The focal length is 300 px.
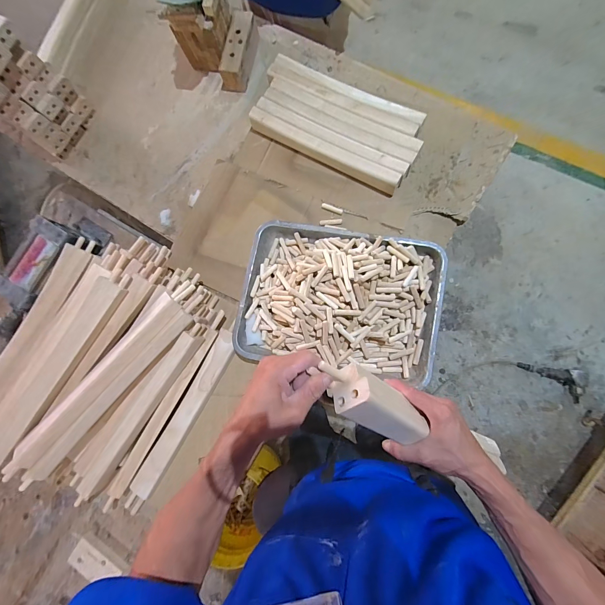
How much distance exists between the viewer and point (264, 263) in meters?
0.65

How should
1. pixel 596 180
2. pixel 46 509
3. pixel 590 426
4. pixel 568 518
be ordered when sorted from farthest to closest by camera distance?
pixel 596 180, pixel 590 426, pixel 568 518, pixel 46 509

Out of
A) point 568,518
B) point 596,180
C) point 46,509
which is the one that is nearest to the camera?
point 46,509

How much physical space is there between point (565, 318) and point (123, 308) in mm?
1604

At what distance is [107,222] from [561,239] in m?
1.70

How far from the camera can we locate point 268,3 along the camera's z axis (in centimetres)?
76.9

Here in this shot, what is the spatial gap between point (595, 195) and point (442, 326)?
85.5 centimetres

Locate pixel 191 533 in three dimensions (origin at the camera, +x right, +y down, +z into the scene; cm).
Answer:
(-12.1, 25.2, 32.7)

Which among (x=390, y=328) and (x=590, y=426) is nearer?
(x=390, y=328)

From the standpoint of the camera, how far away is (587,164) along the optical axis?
1.33m

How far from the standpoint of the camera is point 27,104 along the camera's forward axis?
653mm

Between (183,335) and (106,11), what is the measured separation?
935mm

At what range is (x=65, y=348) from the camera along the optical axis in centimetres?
53.9

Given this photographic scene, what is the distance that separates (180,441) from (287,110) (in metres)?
0.74

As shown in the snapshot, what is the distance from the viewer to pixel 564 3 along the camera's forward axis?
4.522 feet

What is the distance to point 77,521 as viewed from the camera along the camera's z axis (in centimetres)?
63.7

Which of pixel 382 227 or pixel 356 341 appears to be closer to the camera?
pixel 356 341

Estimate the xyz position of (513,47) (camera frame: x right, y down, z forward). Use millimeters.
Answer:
(942, -1141, 1345)

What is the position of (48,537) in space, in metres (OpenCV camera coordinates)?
(-0.541, 0.501, 0.640)

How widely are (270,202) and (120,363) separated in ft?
1.49

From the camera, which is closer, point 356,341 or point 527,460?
point 356,341

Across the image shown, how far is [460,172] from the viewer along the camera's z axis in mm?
648

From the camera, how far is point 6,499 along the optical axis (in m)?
0.66
